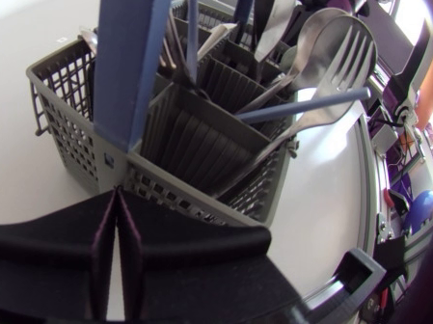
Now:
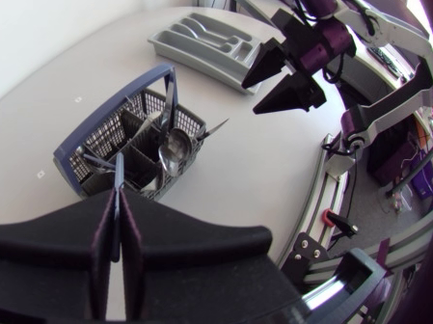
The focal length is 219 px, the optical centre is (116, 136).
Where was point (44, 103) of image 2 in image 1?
[9, 46]
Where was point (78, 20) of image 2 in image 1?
out of view
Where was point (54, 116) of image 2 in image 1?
[22, 58]
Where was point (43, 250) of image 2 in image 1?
on the gripper
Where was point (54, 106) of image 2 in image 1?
[23, 48]
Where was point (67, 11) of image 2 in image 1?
out of view
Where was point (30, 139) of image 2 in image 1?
out of view
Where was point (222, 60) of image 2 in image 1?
hidden
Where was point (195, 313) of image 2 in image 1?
on the gripper
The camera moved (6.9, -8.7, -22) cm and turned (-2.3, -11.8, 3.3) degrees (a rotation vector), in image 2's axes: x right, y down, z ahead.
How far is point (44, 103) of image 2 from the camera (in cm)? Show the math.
Same point in image 1: (9, 46)
Lens distortion: too large to triangulate
Depth by eye: about 61.9 cm
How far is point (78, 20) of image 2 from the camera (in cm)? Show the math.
Same point in image 1: out of view, so can't triangulate
Depth by eye: about 75.7 cm
